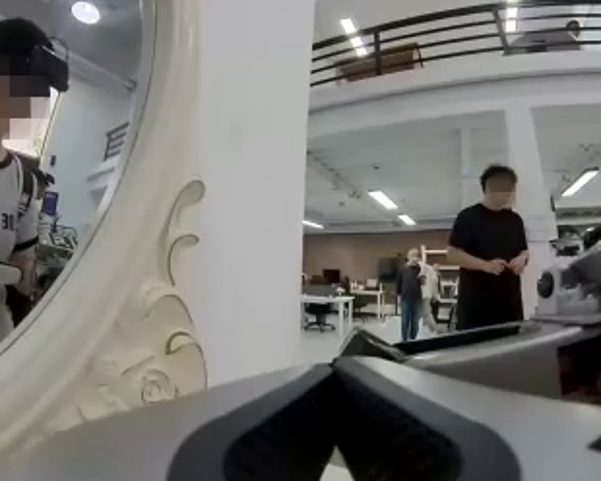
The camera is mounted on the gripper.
**Question:** Has point 256,115 got more than 200 mm of space between it and the camera?
**Answer:** yep

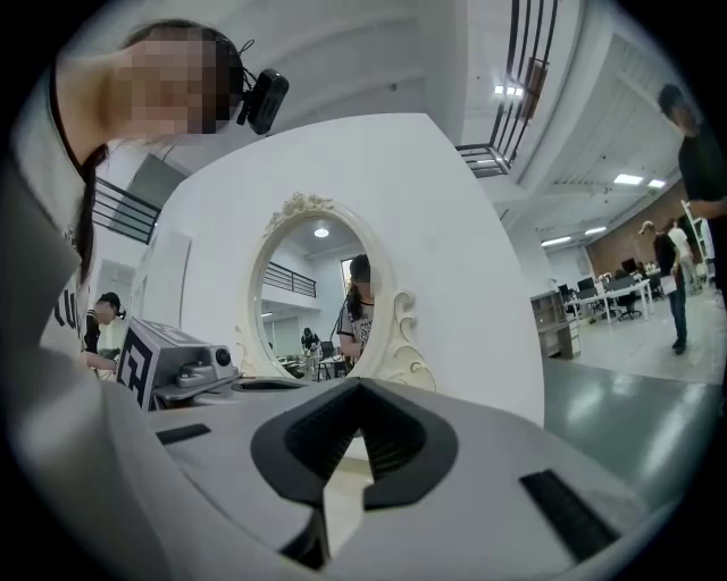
**Question:** Has point 384,325 got more than 200 mm of space between it and the camera?
**Answer:** yep

